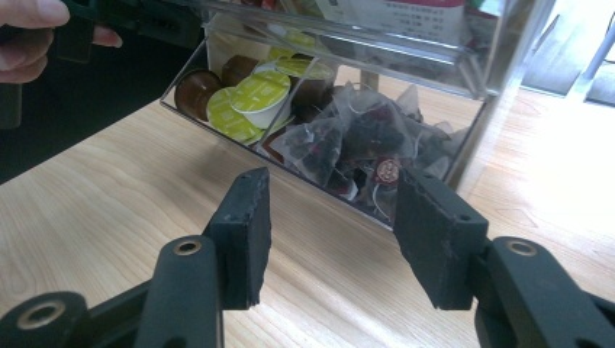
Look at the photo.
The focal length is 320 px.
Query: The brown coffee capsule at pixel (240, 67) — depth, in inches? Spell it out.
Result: Twelve inches
